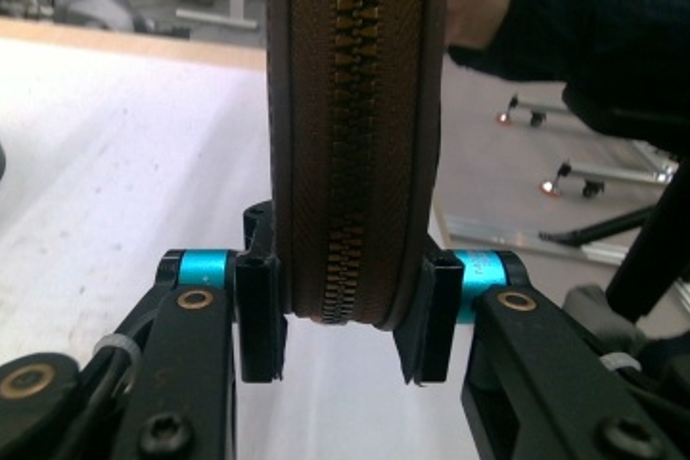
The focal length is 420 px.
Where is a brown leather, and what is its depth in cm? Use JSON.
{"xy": [355, 50], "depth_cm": 6.8}
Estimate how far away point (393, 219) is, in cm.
7.9
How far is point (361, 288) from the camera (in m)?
0.087
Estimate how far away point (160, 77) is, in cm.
39.9
